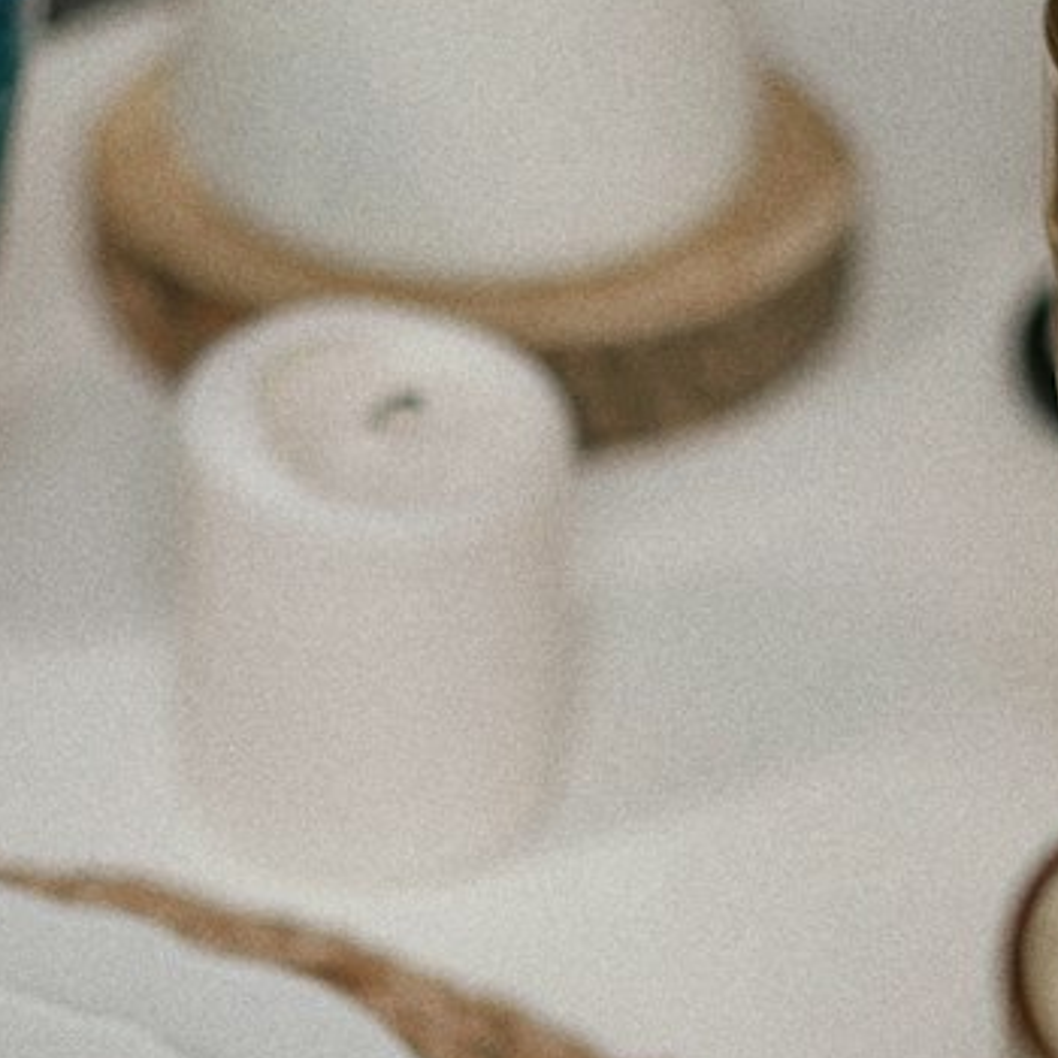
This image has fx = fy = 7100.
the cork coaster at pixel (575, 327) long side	12 centimeters
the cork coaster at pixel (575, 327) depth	116 centimeters
